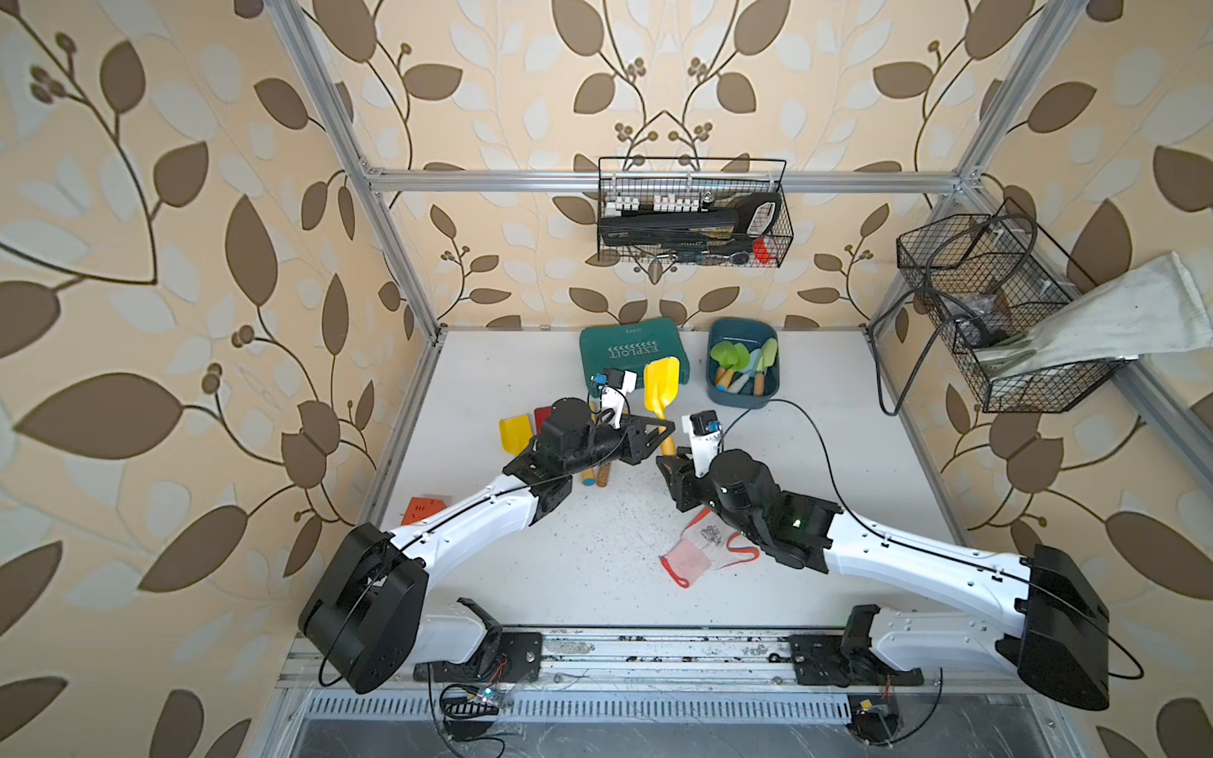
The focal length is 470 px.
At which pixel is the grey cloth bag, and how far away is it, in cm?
(1094, 326), 60.8 cm
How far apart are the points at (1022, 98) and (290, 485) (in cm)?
139.3
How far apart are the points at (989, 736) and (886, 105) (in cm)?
103.8
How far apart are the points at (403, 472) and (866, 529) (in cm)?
88.2
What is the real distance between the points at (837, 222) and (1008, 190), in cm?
29.0
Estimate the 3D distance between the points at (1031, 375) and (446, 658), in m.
0.860
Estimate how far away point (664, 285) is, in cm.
116.4
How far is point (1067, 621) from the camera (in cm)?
40.5
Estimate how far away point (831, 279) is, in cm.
113.7
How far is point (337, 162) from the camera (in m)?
0.890
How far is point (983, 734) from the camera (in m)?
0.694
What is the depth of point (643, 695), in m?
0.724
